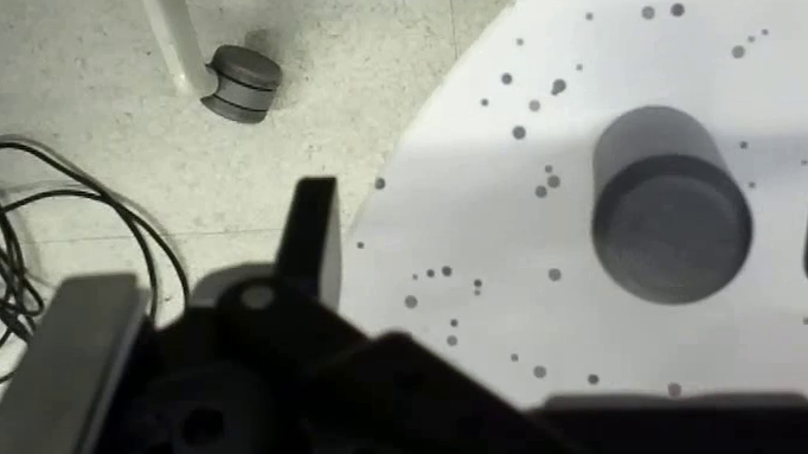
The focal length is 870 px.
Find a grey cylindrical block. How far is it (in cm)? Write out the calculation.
Position in the image: (671, 205)
Opposite edges: (595, 205), (746, 205)
Size in pixels = 746 - 595 = 151 px
Real size ≈ 2.3 cm
Depth = focal length · real size / size in pixels = 870 · 2.3 / 151 = 13.3 cm
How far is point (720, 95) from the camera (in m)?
0.192
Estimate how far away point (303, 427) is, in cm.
9.7
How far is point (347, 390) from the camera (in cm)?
8.9
